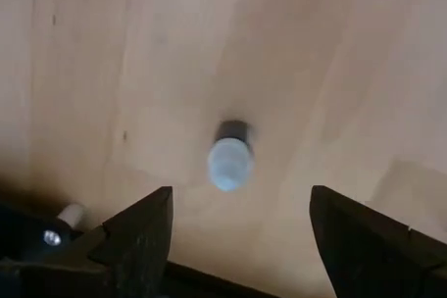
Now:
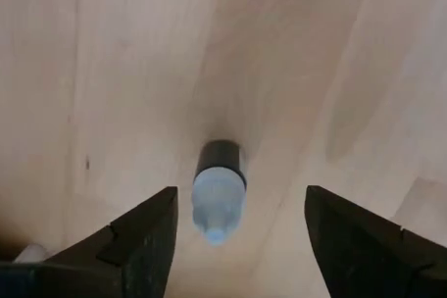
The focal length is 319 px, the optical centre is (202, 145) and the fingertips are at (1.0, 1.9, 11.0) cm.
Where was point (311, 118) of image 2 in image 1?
[307, 105]
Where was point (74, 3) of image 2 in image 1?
[124, 4]
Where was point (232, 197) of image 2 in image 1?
[241, 161]
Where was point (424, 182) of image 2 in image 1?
[402, 164]
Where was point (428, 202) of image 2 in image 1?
[404, 181]
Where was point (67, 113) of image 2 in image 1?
[112, 94]
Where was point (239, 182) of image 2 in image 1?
[246, 151]
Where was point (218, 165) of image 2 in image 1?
[230, 136]
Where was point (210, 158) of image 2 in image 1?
[224, 131]
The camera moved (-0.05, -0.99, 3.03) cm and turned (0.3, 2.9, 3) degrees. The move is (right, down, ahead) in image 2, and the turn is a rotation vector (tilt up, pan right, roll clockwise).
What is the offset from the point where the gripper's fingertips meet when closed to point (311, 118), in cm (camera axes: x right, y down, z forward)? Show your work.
Same point in image 1: (307, 105)
Lens distortion: small
With the camera's turn undone = (307, 105) rotated by (-0.3, -2.9, -3) degrees = (287, 102)
Disparity in x = 287 − 311 = -24 px
Pixels from centre = 287 − 202 = 85 px
Depth = (focal length × move right − pixels from centre × move ahead) ÷ disparity = (319 × (-0.05) − 85 × 3.03) ÷ (-24) = (-15.95 − 257.55) ÷ (-24) = -273.5 ÷ (-24) = 11.4 cm
Right of the camera = (x − centre x) × depth ÷ focal length = (311 − 202) × 11.4 ÷ 319 = 3.9 cm
Down from the camera = (y − centre y) × depth ÷ focal length = (118 − 145) × 11.4 ÷ 319 = -1.0 cm
From the fingertips = (right, down, depth) − fingertips = (3.9, -1.0, 11.4) − (1.0, 1.9, 11.0) = (2.9, -2.9, 0.4) cm
Between the fingers? no
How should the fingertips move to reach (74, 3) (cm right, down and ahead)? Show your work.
Same point in image 1: (124, 4)
Lens distortion: small
With the camera's turn undone = (124, 4) rotated by (-0.3, -2.9, -3) degrees = (99, 9)
Disparity in x = 99 − 74 = 25 px
Pixels from centre = 99 − 202 = -103 px
Depth = (focal length × move right − pixels from centre × move ahead) ÷ disparity = (319 × (-0.05) − (-103) × 3.03) ÷ 25 = (-15.95 − (-312.09)) ÷ 25 = 296.14 ÷ 25 = 11.8 cm
Right of the camera = (x − centre x) × depth ÷ focal length = (74 − 202) × 11.8 ÷ 319 = -4.7 cm
Down from the camera = (y − centre y) × depth ÷ focal length = (3 − 145) × 11.8 ÷ 319 = -5.3 cm
From the fingertips = (right, down, depth) − fingertips = (-4.7, -5.3, 11.8) − (1.0, 1.9, 11.0) = (-5.7, -7.2, 0.8) cm
Between the fingers? no
